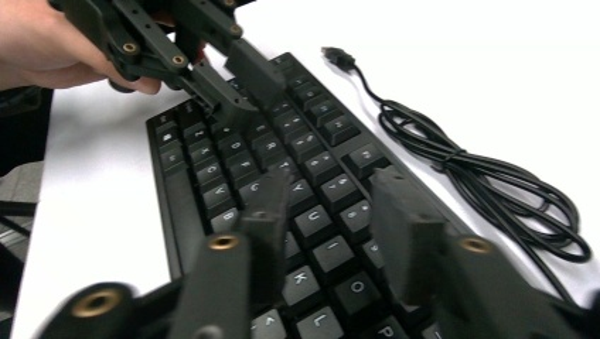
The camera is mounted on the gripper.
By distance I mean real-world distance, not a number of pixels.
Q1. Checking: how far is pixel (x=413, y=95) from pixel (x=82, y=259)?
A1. Around 23.9 centimeters

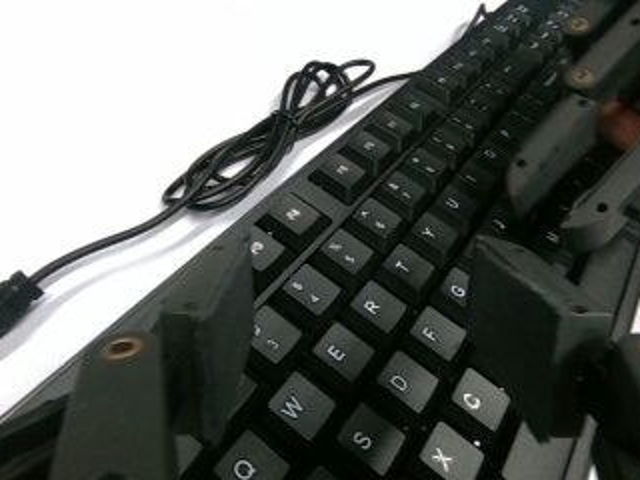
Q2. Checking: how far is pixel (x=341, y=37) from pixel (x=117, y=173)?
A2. Around 16.1 centimeters

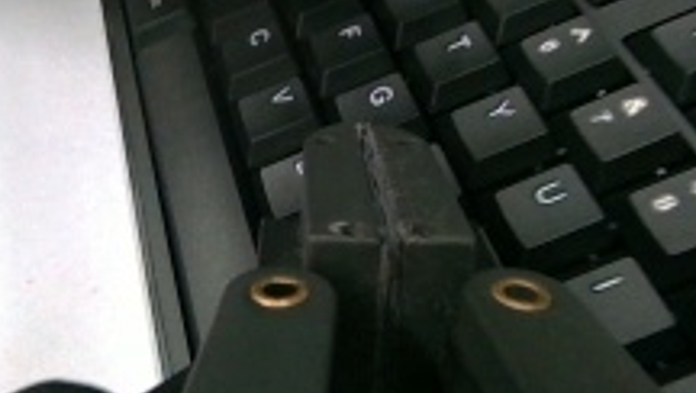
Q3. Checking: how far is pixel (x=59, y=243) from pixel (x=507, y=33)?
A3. Around 11.2 centimeters

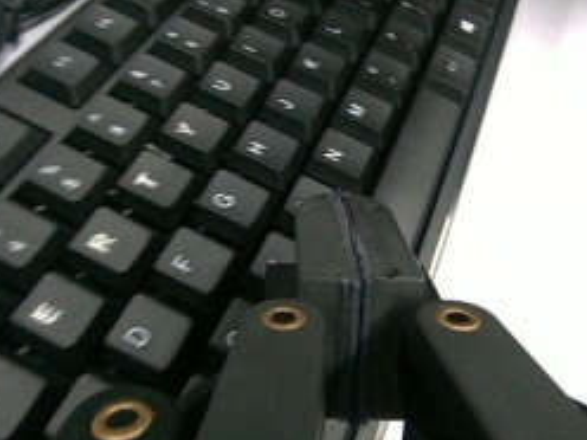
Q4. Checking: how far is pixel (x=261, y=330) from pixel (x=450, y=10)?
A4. Around 16.5 centimeters

